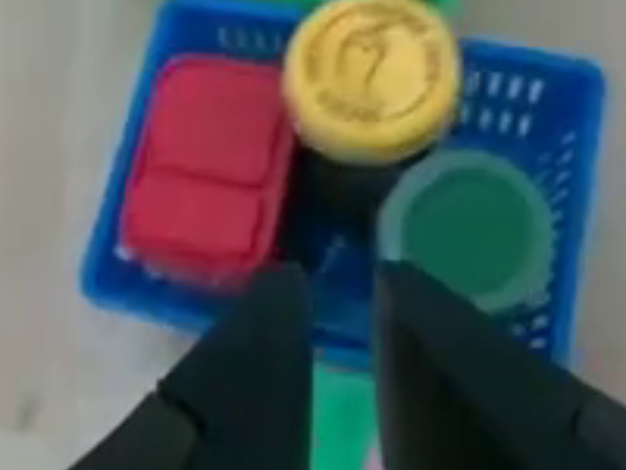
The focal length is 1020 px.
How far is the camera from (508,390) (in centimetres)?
7.7

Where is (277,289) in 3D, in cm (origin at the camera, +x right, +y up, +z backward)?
(-0.4, -0.5, -9.9)

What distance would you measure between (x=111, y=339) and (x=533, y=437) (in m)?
0.321

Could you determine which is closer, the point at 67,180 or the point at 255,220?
the point at 255,220

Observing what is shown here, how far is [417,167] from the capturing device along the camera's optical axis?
273 millimetres

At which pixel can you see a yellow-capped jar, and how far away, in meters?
[374,76], 0.278 meters

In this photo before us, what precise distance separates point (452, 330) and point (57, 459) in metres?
0.306

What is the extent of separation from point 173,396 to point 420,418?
2.3cm

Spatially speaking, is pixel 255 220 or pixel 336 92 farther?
pixel 255 220

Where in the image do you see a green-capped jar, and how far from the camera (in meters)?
(474,227), 0.269 meters

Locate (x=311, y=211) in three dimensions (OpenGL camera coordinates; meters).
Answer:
(-0.001, 0.008, -0.329)

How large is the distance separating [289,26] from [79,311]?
13.3 cm

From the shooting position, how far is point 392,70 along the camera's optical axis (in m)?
0.278

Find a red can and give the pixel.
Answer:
[201, 161]

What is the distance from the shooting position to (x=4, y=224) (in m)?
0.391

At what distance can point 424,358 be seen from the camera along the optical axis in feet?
0.278

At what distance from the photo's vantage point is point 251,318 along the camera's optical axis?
0.091 m

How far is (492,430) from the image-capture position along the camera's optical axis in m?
0.071

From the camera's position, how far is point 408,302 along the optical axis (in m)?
0.096

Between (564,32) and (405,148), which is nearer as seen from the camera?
(405,148)
